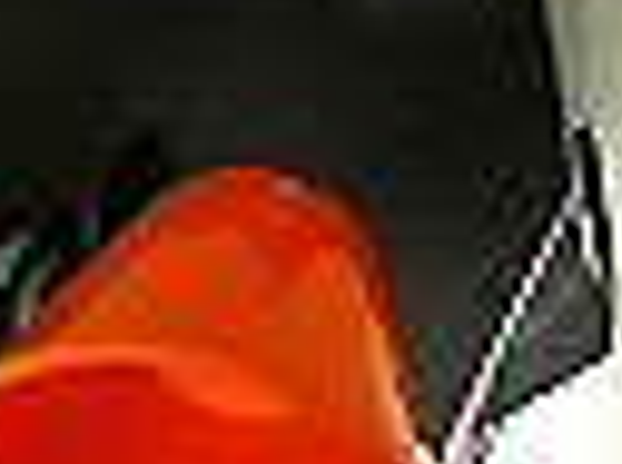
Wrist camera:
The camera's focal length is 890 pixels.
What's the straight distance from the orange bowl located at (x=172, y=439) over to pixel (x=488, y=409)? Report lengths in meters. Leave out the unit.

0.328

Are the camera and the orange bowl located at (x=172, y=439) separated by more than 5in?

yes

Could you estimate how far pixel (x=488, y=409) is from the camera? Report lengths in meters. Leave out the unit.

0.483

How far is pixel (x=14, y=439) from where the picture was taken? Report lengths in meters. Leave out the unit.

0.149

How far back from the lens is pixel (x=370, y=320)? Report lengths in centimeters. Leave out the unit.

16.9

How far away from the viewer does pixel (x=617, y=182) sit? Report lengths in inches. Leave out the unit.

27.2

